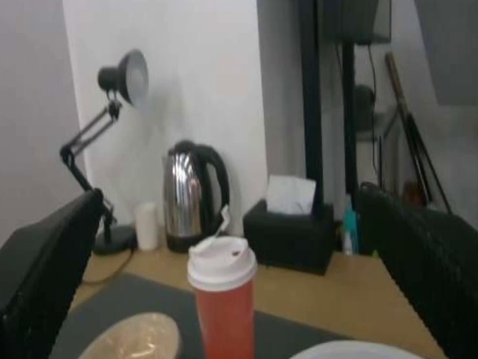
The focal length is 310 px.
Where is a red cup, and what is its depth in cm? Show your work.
Position in the image: (224, 318)
Opposite edges: (197, 312), (253, 312)
Size in pixels = 253 - 197 = 56 px
True size ≈ 7.0 cm
Distance from the camera = focal length * true size / size in pixels = 310 * 7.0 / 56 = 38.8 cm
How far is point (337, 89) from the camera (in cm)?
127.3
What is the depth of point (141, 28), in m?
1.052
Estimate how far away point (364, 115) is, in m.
1.708
